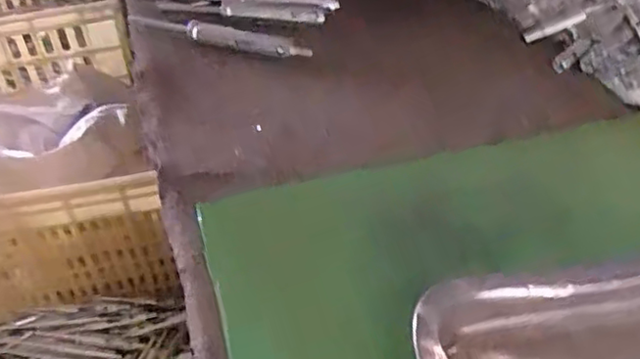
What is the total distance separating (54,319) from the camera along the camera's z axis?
0.946 m

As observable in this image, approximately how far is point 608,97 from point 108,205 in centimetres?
60.2

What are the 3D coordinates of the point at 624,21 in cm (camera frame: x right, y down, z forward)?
(24.9, -13.0, 54.0)

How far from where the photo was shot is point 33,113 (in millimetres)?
988

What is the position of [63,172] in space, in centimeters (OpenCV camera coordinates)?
(-37.9, -1.1, 95.0)

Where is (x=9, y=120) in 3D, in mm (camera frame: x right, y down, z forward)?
(-474, -90, 979)

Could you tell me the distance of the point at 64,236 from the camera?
0.891m

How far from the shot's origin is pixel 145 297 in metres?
0.993

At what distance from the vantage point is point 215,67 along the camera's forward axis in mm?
516

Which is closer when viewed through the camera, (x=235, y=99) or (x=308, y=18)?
(x=235, y=99)

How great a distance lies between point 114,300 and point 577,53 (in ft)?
2.409

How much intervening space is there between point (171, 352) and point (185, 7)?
543mm

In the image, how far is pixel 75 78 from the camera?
1.098m

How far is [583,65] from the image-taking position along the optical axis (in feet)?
1.715

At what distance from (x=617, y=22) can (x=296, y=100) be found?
0.901ft

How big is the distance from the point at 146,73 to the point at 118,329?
553mm

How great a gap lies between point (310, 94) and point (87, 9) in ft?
2.189

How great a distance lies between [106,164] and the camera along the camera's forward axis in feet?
3.092

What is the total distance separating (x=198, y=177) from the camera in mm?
449
